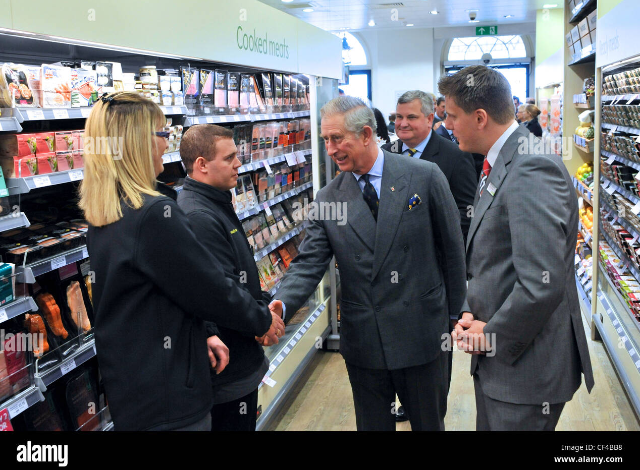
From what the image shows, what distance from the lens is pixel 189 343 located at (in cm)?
175

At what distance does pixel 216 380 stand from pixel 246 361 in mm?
138

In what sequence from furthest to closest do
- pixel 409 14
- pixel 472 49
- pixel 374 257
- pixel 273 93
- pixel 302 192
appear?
pixel 472 49 > pixel 409 14 > pixel 302 192 > pixel 273 93 > pixel 374 257

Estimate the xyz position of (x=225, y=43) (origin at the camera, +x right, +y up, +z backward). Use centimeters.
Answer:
(-51, 105, -325)

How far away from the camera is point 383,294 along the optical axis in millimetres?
2365

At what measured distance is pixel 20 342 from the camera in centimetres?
217

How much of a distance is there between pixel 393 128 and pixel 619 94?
785 centimetres

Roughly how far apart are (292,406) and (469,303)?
2.35 meters

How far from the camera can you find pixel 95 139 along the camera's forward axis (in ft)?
5.35

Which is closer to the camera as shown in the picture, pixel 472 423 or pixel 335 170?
pixel 472 423

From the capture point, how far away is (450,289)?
2613mm

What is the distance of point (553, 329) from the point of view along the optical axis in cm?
185

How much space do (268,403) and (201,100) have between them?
1834mm

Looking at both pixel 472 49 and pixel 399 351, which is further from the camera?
pixel 472 49

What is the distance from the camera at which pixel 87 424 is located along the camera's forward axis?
8.26 ft

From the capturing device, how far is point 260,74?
406 centimetres

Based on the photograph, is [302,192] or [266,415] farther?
[302,192]

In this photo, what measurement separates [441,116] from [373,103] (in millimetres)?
12282

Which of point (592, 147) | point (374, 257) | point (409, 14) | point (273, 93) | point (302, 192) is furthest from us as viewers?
point (409, 14)

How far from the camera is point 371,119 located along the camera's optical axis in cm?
239

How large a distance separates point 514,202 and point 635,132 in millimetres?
2838

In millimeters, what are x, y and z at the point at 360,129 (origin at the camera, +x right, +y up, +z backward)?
(158, 416, -2339)

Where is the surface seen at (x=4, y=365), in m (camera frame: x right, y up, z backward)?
(-1.10, -0.46, -2.07)
